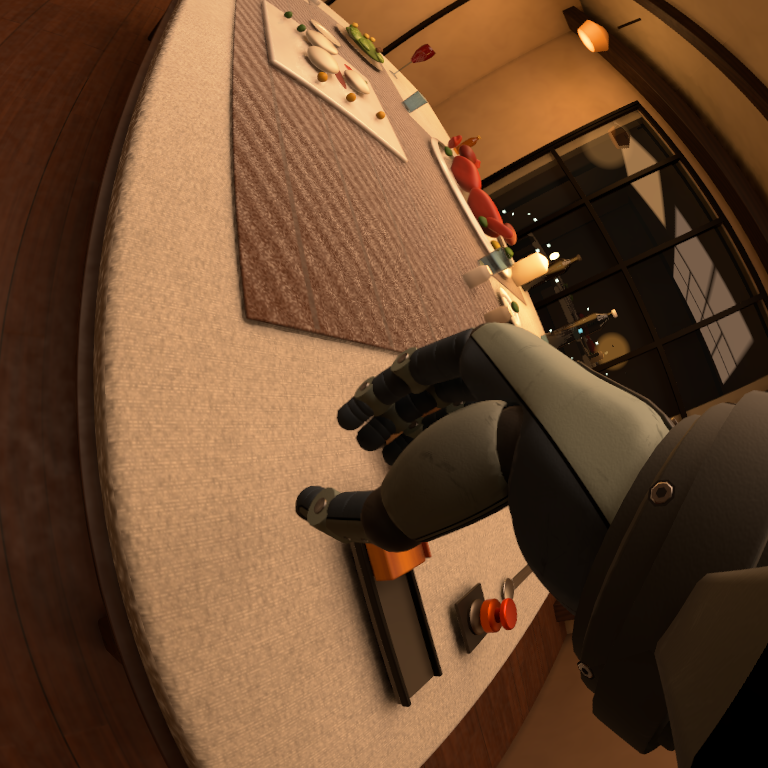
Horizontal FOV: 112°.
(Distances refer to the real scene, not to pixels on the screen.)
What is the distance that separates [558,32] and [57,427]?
5.74 metres

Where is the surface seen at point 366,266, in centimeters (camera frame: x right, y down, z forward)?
(-2.9, -19.6, 63.6)

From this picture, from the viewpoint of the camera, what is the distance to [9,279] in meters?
0.70

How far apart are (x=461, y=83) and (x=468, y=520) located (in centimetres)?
539.0

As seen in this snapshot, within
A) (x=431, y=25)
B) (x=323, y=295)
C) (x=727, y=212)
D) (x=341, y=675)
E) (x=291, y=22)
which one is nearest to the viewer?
(x=341, y=675)

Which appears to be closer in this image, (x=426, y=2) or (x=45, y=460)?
(x=45, y=460)

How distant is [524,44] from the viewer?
326.8 centimetres

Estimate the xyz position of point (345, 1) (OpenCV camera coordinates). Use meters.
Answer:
(-0.375, -3.729, 2.529)

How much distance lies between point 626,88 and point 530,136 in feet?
4.20

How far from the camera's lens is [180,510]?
26.8 cm

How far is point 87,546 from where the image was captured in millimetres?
701

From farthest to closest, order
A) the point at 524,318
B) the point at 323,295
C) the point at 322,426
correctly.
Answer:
the point at 524,318 > the point at 323,295 > the point at 322,426

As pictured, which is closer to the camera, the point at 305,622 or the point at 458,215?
the point at 305,622

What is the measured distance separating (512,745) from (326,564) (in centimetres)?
255.9

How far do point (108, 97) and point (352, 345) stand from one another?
175.7cm

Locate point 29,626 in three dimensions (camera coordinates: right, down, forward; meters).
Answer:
(-0.787, 0.539, 0.496)

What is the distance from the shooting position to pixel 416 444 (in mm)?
89

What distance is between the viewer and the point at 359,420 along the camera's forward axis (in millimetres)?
162

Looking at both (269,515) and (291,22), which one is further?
(291,22)

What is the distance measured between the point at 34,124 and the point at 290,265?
1.43m

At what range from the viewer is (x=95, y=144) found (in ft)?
3.33

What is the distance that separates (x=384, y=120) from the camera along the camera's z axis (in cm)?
109.3

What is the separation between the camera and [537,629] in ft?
7.95
